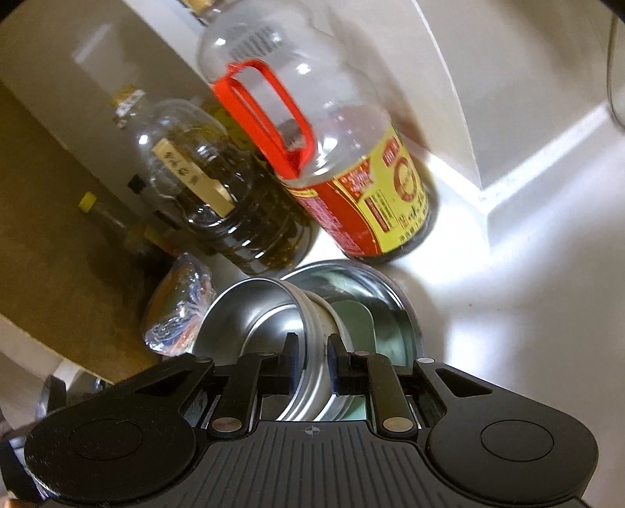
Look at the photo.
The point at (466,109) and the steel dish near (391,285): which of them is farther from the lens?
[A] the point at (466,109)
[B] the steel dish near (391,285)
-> [B] the steel dish near (391,285)
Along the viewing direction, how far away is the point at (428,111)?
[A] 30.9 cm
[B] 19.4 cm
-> [B] 19.4 cm
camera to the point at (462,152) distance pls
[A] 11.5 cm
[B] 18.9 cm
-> [B] 18.9 cm
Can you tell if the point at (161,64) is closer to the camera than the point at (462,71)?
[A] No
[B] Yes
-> [A] No
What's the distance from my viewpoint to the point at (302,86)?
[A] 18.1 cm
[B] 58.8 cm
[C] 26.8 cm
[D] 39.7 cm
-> [A] 18.1 cm
